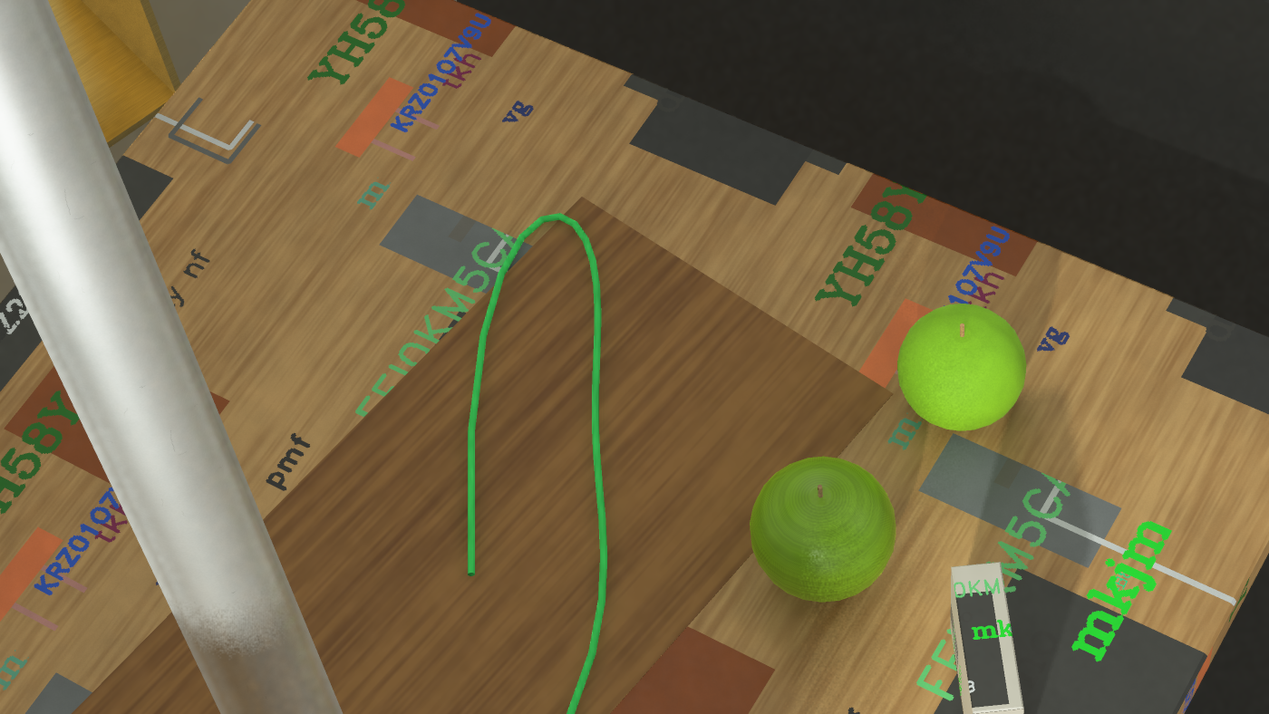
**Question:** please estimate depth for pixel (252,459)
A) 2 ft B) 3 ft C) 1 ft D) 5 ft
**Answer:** D

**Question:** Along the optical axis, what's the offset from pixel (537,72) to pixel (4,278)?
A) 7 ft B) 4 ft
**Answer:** B

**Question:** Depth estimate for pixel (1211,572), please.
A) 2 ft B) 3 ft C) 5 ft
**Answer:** C

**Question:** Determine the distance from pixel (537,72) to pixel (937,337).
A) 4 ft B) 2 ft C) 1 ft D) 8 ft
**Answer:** C

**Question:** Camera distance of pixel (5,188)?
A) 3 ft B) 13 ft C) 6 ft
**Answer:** A

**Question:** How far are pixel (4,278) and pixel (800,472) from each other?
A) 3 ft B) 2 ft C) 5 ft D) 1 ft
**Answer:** C

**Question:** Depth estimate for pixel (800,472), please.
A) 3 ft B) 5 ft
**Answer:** B

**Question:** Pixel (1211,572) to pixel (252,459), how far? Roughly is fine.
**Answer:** 2 ft.

